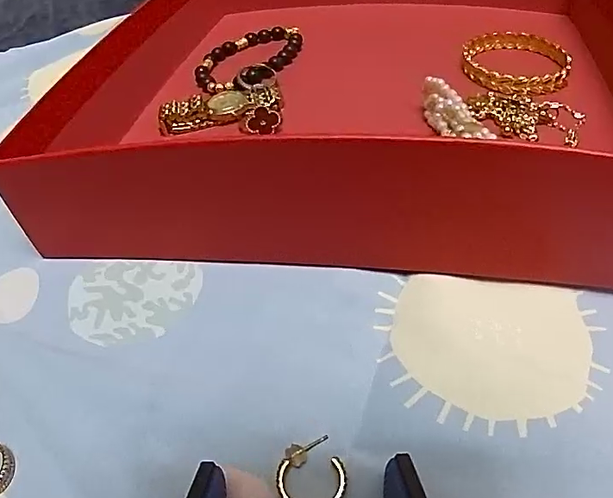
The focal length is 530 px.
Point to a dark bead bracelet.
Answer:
(250, 50)

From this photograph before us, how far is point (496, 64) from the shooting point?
0.25 meters

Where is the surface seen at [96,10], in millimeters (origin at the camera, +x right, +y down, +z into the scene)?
(-359, -429, 814)

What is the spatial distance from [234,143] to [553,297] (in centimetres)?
10.3

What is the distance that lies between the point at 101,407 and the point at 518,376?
11.9 centimetres

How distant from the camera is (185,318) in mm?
162

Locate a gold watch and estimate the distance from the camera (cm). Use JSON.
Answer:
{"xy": [220, 108], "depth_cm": 24.0}

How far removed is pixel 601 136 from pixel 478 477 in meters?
0.16

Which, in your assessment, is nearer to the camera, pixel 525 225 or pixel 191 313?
pixel 525 225

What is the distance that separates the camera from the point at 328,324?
0.15 metres

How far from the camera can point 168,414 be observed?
0.14 meters

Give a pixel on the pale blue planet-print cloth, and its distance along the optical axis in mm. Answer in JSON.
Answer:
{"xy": [215, 362], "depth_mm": 149}

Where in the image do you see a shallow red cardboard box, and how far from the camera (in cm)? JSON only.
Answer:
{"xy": [362, 207], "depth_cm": 14.7}

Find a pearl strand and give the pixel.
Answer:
(453, 112)

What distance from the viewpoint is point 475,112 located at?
0.715 feet

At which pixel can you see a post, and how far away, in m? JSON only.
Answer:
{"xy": [311, 445], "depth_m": 0.127}

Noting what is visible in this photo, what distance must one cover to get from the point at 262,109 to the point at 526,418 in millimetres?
161

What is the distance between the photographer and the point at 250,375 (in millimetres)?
145

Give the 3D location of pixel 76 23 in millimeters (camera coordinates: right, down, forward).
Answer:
(-405, -420, 836)

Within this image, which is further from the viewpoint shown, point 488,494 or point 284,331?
point 284,331

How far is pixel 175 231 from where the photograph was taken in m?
0.17

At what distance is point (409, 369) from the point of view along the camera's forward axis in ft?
0.46

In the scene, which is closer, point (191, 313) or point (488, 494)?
point (488, 494)
